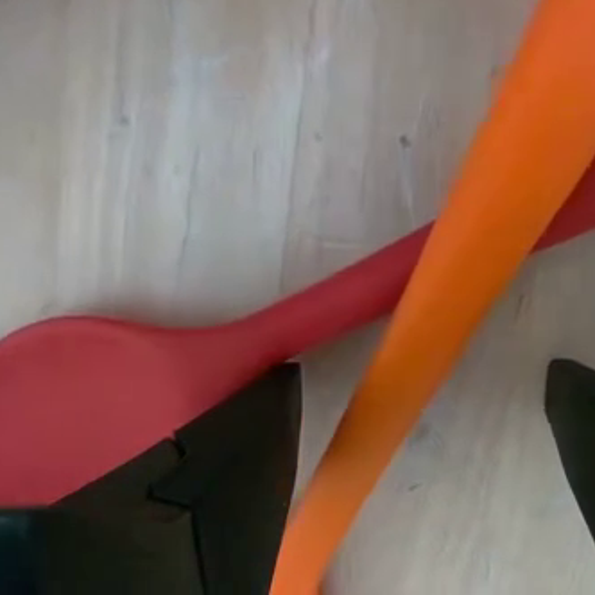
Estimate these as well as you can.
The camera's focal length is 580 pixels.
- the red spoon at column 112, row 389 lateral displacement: left: 5.8 cm
